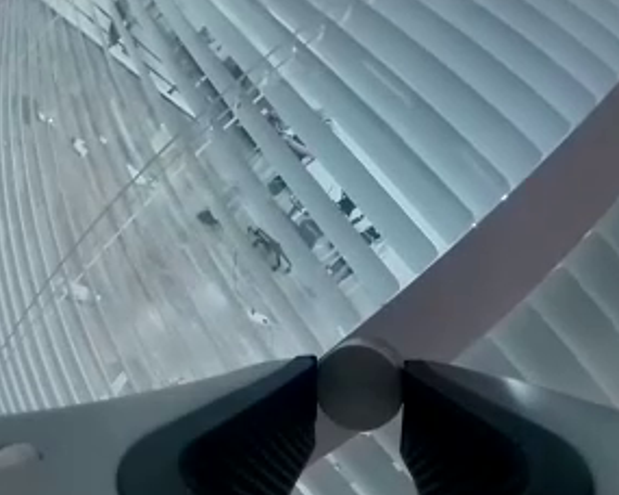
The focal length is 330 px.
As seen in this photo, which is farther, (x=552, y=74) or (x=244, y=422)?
(x=552, y=74)

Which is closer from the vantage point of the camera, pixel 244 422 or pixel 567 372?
pixel 244 422

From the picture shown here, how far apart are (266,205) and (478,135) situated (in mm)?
122

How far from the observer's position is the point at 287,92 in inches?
7.42

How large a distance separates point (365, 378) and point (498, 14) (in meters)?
0.212

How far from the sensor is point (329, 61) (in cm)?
18.1

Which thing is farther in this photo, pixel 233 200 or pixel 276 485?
pixel 233 200

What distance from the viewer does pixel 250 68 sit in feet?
0.660

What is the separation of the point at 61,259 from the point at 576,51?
38.7 cm

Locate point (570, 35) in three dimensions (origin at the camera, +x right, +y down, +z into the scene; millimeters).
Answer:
(150, -123, 131)

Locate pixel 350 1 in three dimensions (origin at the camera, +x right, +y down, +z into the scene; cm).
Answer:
(2.2, -16.3, 18.1)

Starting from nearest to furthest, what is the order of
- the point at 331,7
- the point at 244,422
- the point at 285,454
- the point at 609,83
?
the point at 244,422
the point at 285,454
the point at 609,83
the point at 331,7

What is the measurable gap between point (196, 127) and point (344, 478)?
22.3 centimetres

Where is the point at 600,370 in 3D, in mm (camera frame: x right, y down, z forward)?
(130, 62, 114)

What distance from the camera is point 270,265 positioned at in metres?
0.180

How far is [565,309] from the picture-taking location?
0.398ft

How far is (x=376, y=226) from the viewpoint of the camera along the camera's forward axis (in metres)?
0.162

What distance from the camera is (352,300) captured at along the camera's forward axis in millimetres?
162

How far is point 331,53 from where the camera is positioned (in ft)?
0.595

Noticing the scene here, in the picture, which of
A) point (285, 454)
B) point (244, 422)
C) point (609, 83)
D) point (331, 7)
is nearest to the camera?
point (244, 422)

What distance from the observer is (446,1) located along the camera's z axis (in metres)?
0.159

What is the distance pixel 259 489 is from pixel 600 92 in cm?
23.4

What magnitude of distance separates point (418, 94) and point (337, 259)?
0.100 meters
